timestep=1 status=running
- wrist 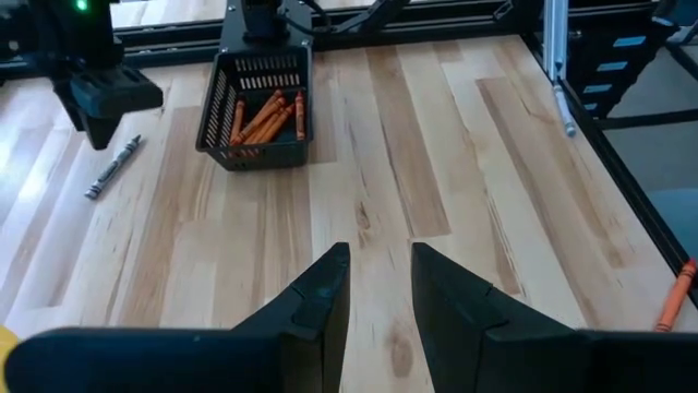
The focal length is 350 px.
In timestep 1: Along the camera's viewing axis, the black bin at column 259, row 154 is 14 inches out.
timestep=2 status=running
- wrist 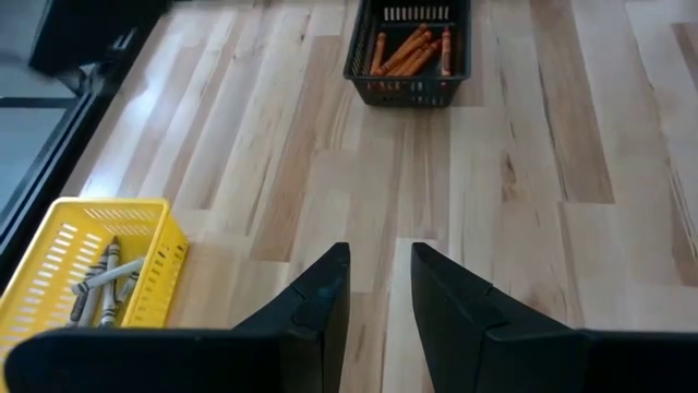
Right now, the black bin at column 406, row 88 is 10 inches from the gripper tips.
